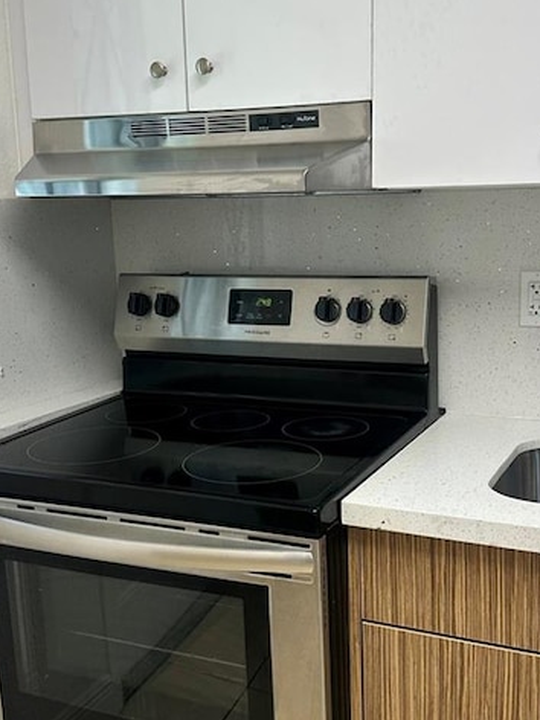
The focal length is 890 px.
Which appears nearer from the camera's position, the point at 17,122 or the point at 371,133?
the point at 371,133

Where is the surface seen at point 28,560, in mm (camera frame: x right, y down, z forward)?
(-435, 361, 1616)

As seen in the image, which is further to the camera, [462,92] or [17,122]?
[17,122]

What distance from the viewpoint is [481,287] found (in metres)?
1.81

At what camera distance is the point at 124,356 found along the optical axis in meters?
2.14

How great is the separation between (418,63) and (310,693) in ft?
3.35

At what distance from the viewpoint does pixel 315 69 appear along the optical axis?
155cm

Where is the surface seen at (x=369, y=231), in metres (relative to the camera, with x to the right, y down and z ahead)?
(0.21, -0.27, 1.89)

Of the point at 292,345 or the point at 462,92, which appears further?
the point at 292,345

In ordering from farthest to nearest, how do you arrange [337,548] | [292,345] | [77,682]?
[292,345]
[77,682]
[337,548]

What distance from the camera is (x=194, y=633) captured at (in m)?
1.48

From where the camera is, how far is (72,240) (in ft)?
6.76

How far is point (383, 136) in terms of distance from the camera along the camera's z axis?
151 cm

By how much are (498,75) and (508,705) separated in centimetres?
97

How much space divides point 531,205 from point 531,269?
0.12 metres

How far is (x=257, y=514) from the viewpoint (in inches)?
53.0

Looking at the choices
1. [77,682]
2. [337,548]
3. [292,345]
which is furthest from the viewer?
[292,345]

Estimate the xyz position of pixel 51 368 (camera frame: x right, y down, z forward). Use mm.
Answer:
(-489, 19, 2012)

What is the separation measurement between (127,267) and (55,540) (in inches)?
33.5

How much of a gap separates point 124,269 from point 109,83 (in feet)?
1.87

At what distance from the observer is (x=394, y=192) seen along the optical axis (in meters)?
1.83

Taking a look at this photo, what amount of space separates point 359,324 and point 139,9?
73 centimetres

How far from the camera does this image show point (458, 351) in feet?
6.06
